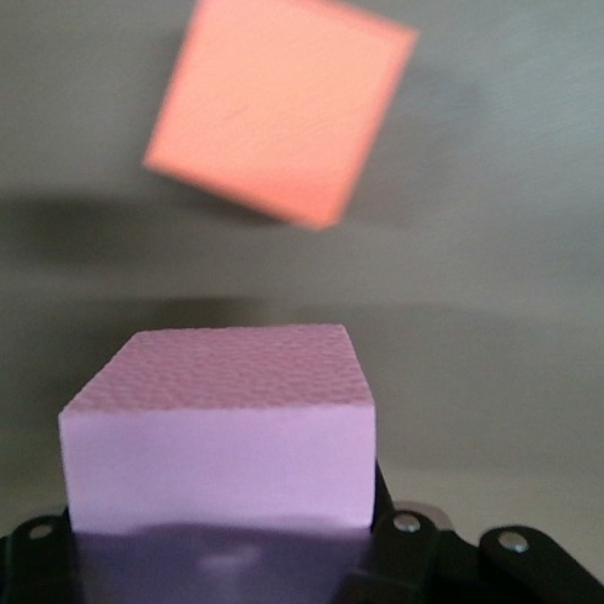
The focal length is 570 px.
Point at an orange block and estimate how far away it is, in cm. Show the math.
Position in the image: (285, 80)
Edges: (179, 59), (374, 135)
Span in pixels = sqrt((374 - 179)**2 + (135 - 59)**2) = 209 px
Physical span ~ 6.1 cm
Distance = focal length * physical span / span in pixels = 570 * 6.1 / 209 = 16.6 cm
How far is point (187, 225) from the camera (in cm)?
23.1
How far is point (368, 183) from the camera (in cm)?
22.3
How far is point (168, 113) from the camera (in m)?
0.17
